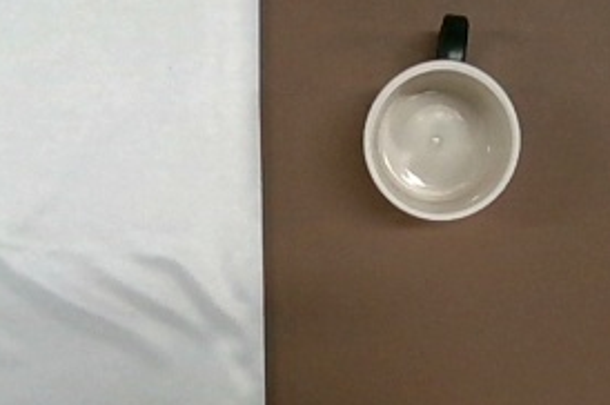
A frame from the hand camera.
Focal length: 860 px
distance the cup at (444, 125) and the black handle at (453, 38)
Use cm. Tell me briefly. Best guess: 6.1 centimeters.
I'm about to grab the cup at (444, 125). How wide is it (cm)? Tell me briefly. Close to 10.1 centimeters.
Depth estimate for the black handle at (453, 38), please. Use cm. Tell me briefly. 56.4 centimeters or so.
